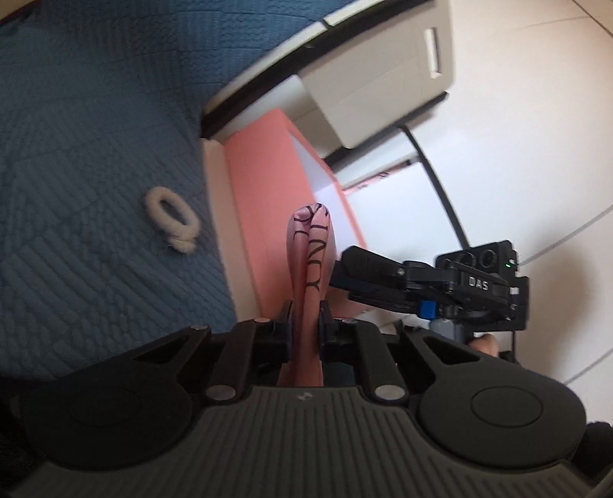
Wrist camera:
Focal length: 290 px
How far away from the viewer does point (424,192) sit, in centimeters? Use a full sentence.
In this image, the depth of point (424,192) is roughly 73.0 centimeters.
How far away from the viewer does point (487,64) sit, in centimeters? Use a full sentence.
In this image, the depth of point (487,64) is roughly 63.9 centimeters.
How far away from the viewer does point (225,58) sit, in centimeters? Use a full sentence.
In this image, the depth of point (225,58) is roughly 34.4 centimeters.
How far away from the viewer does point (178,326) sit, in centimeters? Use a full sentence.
In this image, the depth of point (178,326) is roughly 24.1 centimeters.
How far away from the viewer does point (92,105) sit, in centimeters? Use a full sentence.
In this image, the depth of point (92,105) is roughly 22.6 centimeters.
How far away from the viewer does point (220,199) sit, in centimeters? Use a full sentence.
In this image, the depth of point (220,199) is roughly 41.6 centimeters.
